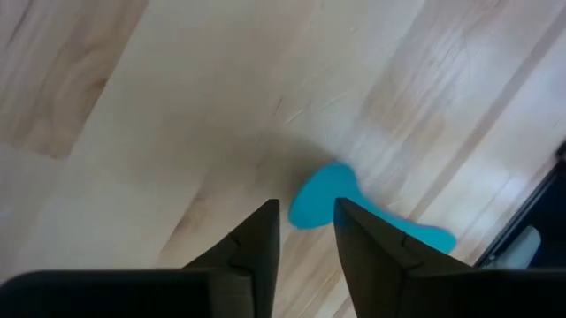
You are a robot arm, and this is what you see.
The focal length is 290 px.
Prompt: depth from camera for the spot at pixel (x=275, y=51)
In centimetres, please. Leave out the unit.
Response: 10.4

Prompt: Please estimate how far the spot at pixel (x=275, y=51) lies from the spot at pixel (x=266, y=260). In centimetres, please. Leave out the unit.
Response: 7.2

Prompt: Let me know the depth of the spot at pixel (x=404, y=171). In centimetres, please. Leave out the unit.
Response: 16.5

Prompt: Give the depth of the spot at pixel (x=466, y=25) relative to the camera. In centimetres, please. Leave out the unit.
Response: 13.9

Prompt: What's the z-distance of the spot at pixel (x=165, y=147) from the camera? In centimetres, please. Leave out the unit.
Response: 10.1

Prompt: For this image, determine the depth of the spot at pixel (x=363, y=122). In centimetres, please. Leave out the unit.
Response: 13.6

